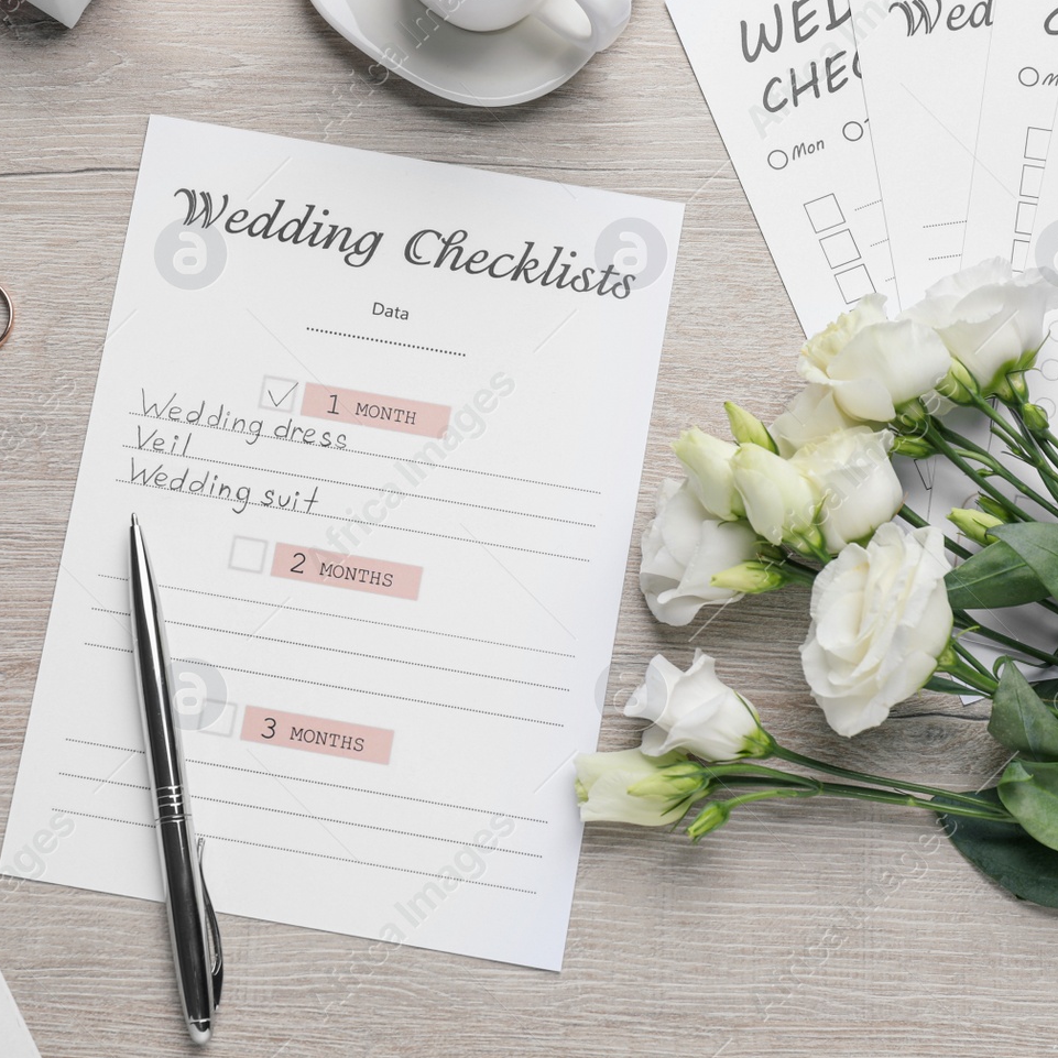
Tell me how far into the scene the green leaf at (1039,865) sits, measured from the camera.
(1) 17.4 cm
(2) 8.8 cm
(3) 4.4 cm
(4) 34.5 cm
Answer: 4
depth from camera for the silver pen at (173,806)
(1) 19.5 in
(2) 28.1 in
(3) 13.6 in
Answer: 3
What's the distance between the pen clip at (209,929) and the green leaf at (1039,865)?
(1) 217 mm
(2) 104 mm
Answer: 1
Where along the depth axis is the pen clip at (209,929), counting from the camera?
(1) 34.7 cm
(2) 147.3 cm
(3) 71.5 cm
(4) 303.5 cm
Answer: 1
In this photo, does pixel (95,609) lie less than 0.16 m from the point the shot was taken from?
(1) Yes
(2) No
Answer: 2
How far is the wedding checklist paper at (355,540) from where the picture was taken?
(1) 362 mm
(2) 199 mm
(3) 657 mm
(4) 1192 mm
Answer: 1
